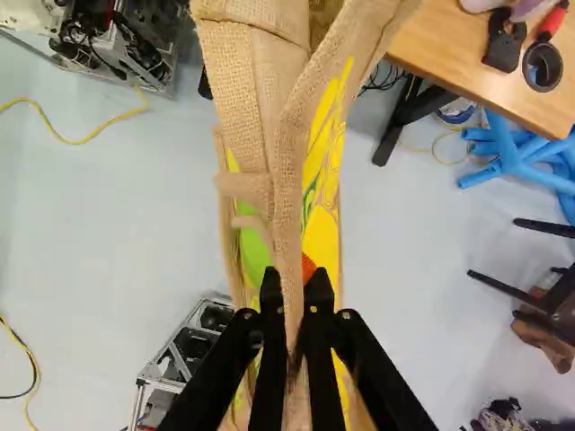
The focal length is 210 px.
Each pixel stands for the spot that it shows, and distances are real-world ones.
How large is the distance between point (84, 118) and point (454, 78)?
1433 millimetres

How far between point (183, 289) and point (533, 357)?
2.21 metres

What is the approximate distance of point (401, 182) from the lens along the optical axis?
3.650 feet

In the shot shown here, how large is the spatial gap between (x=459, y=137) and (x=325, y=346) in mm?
1376

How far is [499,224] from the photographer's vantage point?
1.18 metres

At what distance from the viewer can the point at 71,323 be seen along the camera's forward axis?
3.750 ft

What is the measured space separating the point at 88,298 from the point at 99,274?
0.16m

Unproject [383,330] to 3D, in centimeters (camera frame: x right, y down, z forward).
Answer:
(50.3, 61.8, 123.9)

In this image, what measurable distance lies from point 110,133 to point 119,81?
0.769 feet

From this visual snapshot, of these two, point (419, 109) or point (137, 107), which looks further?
point (137, 107)

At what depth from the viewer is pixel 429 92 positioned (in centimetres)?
76.3

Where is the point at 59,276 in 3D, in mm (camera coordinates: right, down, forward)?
(-1240, 276, 1099)

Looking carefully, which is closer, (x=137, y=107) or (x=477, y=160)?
(x=137, y=107)

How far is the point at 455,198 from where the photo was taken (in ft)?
3.75

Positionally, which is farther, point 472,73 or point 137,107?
point 137,107

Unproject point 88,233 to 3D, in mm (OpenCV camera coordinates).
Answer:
(-1047, 47, 1072)

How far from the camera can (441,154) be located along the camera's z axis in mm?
1101

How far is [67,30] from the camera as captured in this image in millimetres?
571

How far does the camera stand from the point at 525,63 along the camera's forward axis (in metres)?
0.37

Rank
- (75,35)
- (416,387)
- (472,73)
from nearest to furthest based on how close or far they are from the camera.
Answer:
(472,73), (75,35), (416,387)

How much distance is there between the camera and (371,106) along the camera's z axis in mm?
1046

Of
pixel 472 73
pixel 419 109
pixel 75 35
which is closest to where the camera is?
pixel 472 73

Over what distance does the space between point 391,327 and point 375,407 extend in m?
1.36
